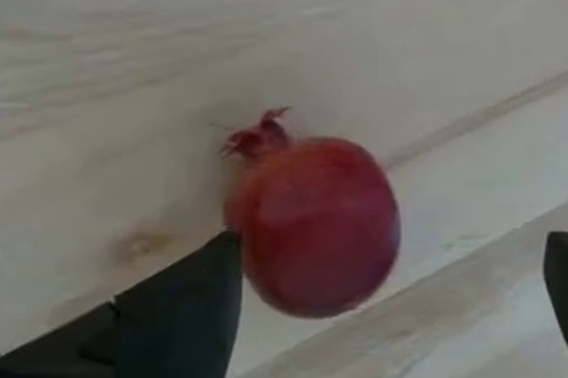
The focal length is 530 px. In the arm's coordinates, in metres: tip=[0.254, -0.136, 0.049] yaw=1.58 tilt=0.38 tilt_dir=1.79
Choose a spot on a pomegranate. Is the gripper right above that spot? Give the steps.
Pomegranate: at (312, 203)
Spot straight below the gripper: (359, 220)
Offset right in the image ≈ -0.011 m
Offset up in the image ≈ 0.005 m
Image right, in the arm's axes = (cos(yaw), sin(yaw)) = (cos(1.58), sin(1.58)) = (-0.009, 1.000)
Image up, in the arm's axes = (-sin(yaw), cos(yaw)) = (-1.000, -0.009)
Move = offset right · image right + offset up · image up = -0.011 · (-0.009, 1.000) + 0.005 · (-1.000, -0.009) = (-0.005, -0.011) m
New position = tip + move = (0.254, -0.136) + (-0.005, -0.011) = (0.249, -0.147) m
Distance to move = √((-0.005)² + (-0.011)²) = 0.012 m
Lined up (within 0.02 m)? 0.012 < 0.02, so yes
